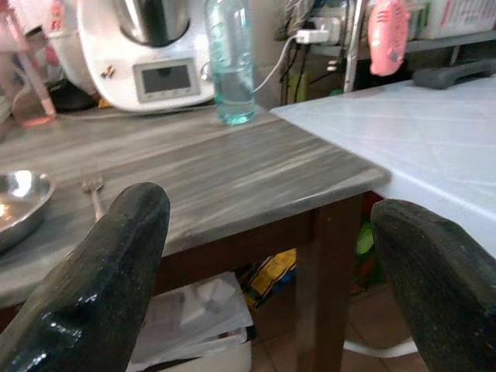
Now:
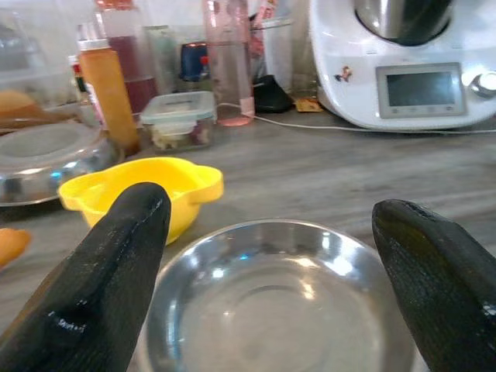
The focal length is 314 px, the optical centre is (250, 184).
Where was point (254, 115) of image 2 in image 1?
[56, 114]
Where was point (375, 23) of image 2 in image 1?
[133, 31]
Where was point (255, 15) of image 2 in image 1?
[40, 27]
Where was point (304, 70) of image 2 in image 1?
hidden
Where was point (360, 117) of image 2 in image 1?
[125, 104]
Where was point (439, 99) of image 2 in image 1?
[181, 85]
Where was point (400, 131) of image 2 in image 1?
[159, 111]
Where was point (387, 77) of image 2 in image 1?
[142, 72]
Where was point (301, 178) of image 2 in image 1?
[62, 152]
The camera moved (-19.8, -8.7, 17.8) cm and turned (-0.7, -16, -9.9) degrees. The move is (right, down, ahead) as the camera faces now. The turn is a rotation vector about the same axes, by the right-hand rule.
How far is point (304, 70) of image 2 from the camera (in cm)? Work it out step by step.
In image 1: hidden, so can't triangulate
Depth ≈ 63.6 cm
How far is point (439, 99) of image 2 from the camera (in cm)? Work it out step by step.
In image 1: (181, 85)
Lens distortion: small
Without the rotation = (181, 85) rotated by (0.7, 16, 9.9) degrees = (287, 79)
Shift in x = 287 − 439 = -152 px
Pixels from centre = 287 − 250 = 37 px
Depth = (focal length × move right − pixels from centre × move ahead) ÷ shift = (314 × (-19.8) − 37 × 17.8) ÷ (-152) = (-6217.2 − 658.6) ÷ (-152) = -6875.8 ÷ (-152) = 45.2 cm
